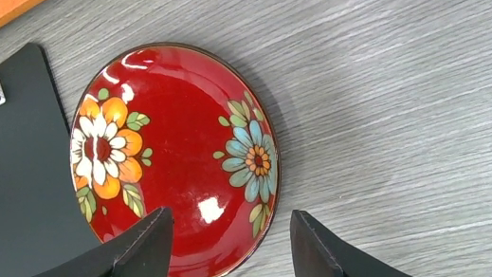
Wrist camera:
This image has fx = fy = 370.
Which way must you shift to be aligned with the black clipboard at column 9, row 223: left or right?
left
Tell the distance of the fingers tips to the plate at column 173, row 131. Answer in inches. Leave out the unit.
3.8
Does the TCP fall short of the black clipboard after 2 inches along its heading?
Yes
